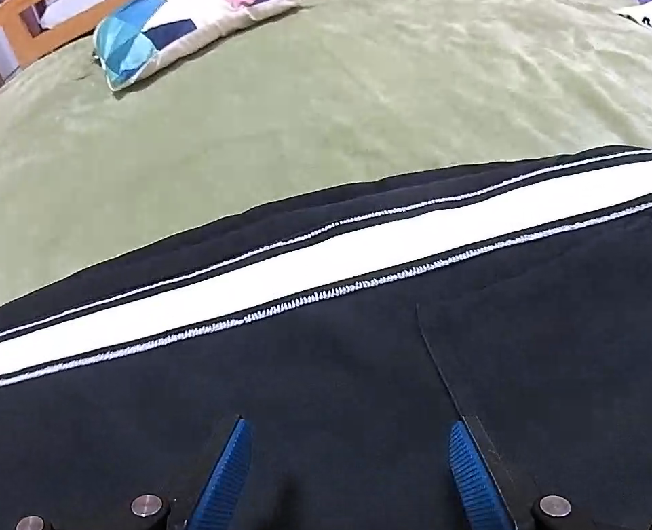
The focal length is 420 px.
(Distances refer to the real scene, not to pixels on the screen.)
Q1. Straight-line distance, the spot at (380, 458) to the spot at (211, 485)? Use a full sentence.
A1. Between the spot at (380, 458) and the spot at (211, 485), the distance is 9.2cm.

Q2. Straight-line distance, the spot at (123, 184) to the spot at (177, 106)? Use a full sentence.
A2. Between the spot at (123, 184) and the spot at (177, 106), the distance is 14.5cm.

Q3. Straight-line distance, the spot at (592, 229) to the spot at (326, 159)? Use a full sentence.
A3. Between the spot at (592, 229) and the spot at (326, 159), the distance is 20.6cm.

